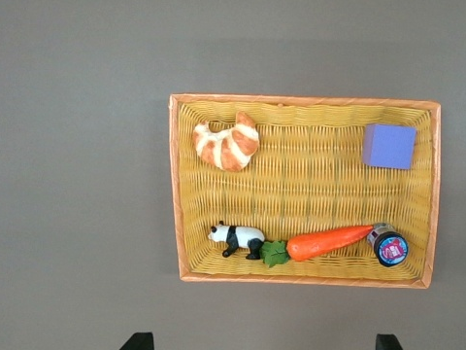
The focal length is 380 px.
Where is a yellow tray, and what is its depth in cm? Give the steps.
Pixel: (306, 183)
Edges: (172, 187), (437, 194)
Apparent size = √((437 − 172)² + (194 − 187)²) = 265 px
Physical size ≈ 39.5 cm
Distance = focal length × physical size ÷ apparent size = 380 × 39.5 ÷ 265 = 56.6 cm
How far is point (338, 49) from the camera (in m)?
0.59
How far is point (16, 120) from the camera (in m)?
0.61
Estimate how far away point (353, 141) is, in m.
0.61
